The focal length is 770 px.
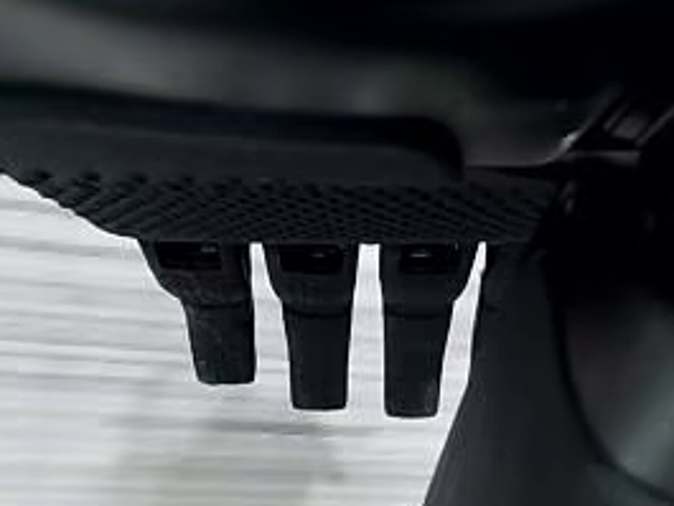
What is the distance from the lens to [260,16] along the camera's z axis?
53 mm

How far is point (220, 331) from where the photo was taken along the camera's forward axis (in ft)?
0.525

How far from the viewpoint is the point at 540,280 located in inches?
2.48

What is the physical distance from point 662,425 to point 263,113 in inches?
1.41

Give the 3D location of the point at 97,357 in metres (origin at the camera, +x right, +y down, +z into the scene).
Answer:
(-0.179, 0.079, 0.587)

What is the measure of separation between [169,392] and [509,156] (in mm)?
555

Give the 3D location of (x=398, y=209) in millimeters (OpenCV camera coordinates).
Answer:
(6, -4, 79)

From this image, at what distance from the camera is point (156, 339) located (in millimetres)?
595

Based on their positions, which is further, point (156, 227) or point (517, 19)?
point (156, 227)

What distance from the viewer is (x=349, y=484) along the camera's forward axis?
22.87 inches

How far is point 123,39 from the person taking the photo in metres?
0.055

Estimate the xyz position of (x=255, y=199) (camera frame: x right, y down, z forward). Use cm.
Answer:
(-0.8, -0.5, 7.7)

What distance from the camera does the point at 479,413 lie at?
2.66 inches

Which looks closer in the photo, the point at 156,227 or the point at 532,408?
the point at 532,408

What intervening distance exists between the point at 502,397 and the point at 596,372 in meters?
0.011

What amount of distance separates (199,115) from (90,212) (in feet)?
0.107

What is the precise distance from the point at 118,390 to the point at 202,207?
1.750 feet

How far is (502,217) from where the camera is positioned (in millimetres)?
75

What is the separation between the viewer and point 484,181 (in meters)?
0.065

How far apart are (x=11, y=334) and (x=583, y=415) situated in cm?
59.1
